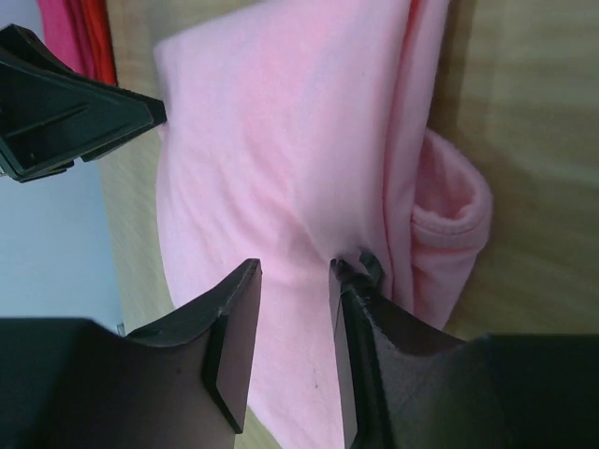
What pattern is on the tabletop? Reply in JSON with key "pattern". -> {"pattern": "wood grain"}
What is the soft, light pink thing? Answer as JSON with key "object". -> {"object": "folded cloth or garment"}
camera to the spot @ column 271, row 140 distance pls -> 16.5 centimetres.
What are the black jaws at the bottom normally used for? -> gripping and picking up objects
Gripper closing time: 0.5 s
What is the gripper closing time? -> The gripper closing time is 0.5 s.
